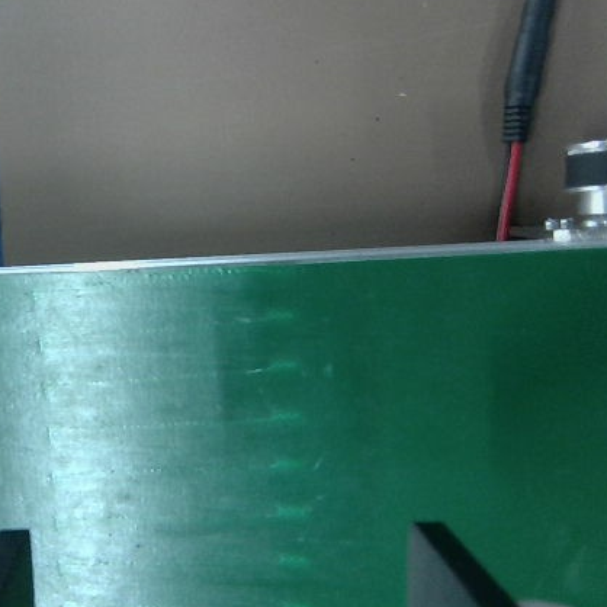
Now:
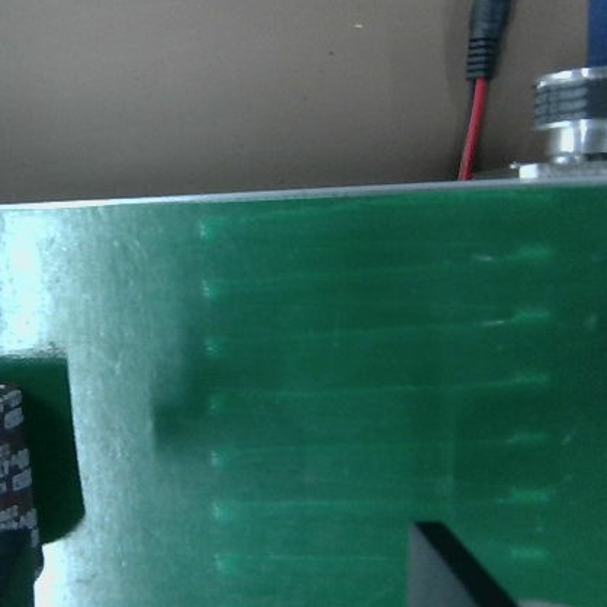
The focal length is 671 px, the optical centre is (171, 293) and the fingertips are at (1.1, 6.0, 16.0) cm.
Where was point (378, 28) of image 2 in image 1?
[420, 96]
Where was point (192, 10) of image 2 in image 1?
[250, 82]
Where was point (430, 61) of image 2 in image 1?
[469, 125]
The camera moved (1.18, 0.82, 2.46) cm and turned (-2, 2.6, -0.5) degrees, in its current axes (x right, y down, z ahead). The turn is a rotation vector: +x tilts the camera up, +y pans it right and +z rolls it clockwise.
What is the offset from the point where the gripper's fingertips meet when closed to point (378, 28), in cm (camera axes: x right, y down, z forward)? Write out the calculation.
Match in image 1: (420, 96)
Lens distortion: small
Corrected for the turn = (420, 96) rotated by (2, -2.6, 0.5) degrees = (390, 76)
Disparity in y = 76 - 28 = 48 px
Pixels from centre = 76 - 293 = -217 px
Depth = (focal length · move down - pixels from centre · move ahead) / disparity = (671 · 0.82 - (-217) · 2.46) / 48 = (550.22 - (-533.82)) / 48 = 1084.04 / 48 = 22.6 cm
Right of the camera = (x - centre x) · depth / focal length = (378 - 171) · 22.6 / 671 = 7.0 cm
Down from the camera = (y - centre y) · depth / focal length = (28 - 293) · 22.6 / 671 = -8.9 cm
Offset = (right, down, depth) - fingertips = (7.0, -8.9, 22.6) - (1.1, 6.0, 16.0) = (5.9, -14.9, 6.6) cm
If I closed now, would that point be between the fingertips? no
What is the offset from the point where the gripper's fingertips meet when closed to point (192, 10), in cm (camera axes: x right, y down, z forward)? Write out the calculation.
Match in image 1: (250, 82)
Lens distortion: small
Corrected for the turn = (250, 82) rotated by (2, -2.6, 0.5) degrees = (222, 58)
Disparity in y = 58 - 10 = 48 px
Pixels from centre = 58 - 293 = -235 px
Depth = (focal length · move down - pixels from centre · move ahead) / disparity = (671 · 0.82 - (-235) · 2.46) / 48 = (550.22 - (-578.1)) / 48 = 1128.32 / 48 = 23.5 cm
Right of the camera = (x - centre x) · depth / focal length = (192 - 171) · 23.5 / 671 = 0.7 cm
Down from the camera = (y - centre y) · depth / focal length = (10 - 293) · 23.5 / 671 = -9.9 cm
Offset = (right, down, depth) - fingertips = (0.7, -9.9, 23.5) - (1.1, 6.0, 16.0) = (-0.4, -15.9, 7.5) cm
If I closed now, would that point be between the fingertips? no
